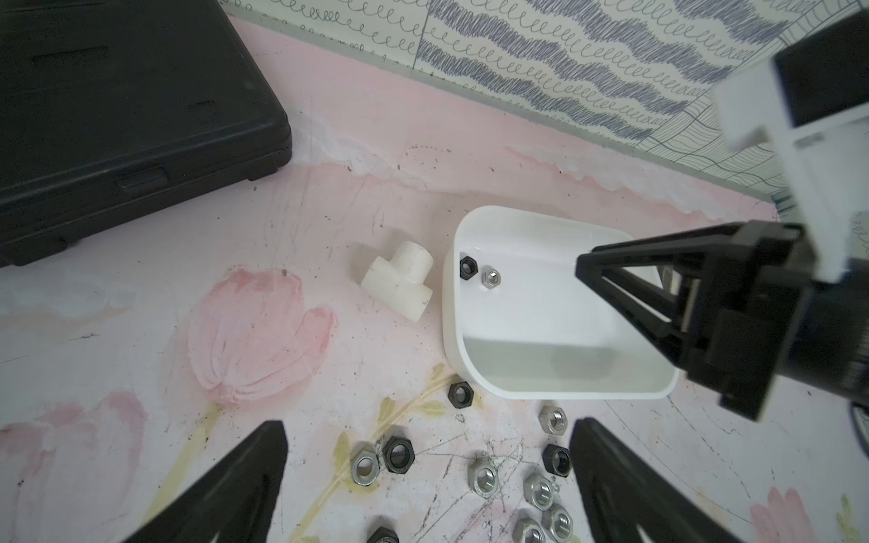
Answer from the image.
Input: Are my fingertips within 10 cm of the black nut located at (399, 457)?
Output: nope
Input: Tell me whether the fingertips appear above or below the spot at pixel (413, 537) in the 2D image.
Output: above
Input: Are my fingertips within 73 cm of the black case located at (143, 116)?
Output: yep
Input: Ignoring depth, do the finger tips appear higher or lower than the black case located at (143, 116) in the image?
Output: lower
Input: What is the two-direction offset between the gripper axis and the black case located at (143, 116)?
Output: left by 22.2 cm / up by 7.9 cm
